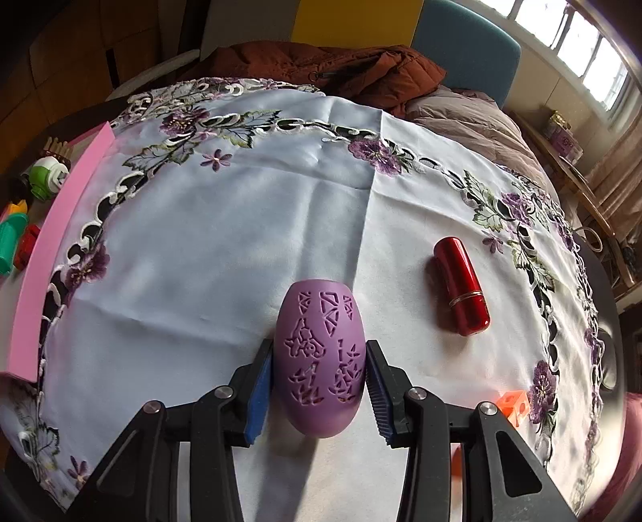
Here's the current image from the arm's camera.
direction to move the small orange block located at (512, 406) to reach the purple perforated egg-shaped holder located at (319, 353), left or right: left
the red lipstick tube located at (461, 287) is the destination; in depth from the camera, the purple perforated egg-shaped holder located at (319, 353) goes farther
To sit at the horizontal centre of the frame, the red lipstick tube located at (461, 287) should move left.
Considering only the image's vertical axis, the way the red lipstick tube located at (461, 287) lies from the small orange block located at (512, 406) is up.
